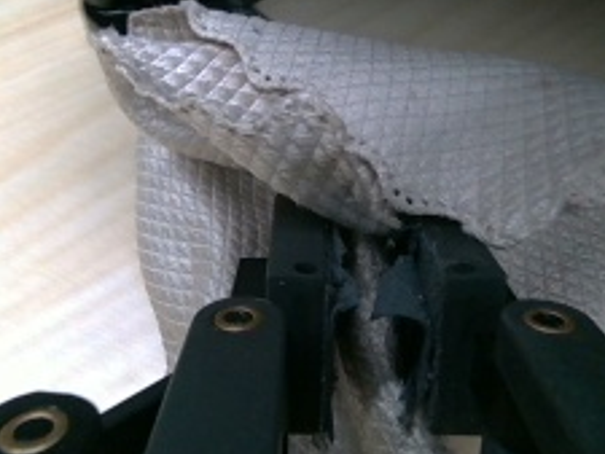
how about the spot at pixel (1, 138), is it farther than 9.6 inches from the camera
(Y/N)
N.
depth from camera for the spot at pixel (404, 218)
3.8 inches.
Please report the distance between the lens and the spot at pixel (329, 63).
4.3 inches.
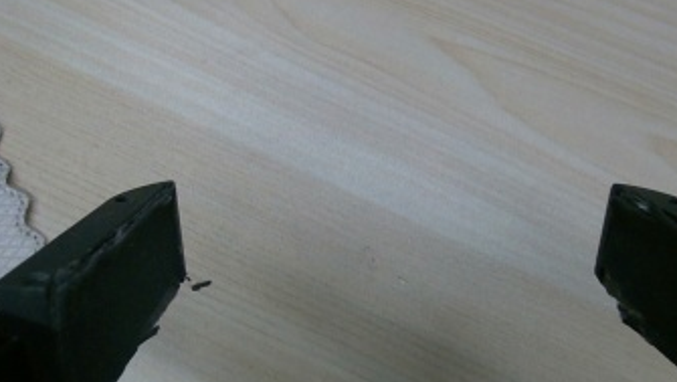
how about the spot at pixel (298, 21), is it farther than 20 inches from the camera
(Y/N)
N.
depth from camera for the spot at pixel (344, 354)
4.9 inches.
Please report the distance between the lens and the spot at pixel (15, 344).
2.2 inches.
